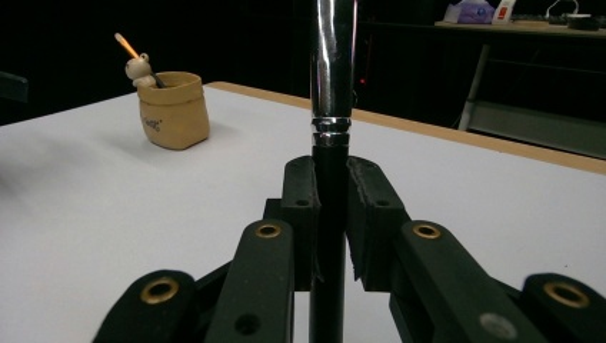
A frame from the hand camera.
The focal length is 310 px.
Edge to edge, the pot at <175, 107> spans 7.8 cm.
The pot at <175, 107> has a depth from the camera of 35.1 cm.
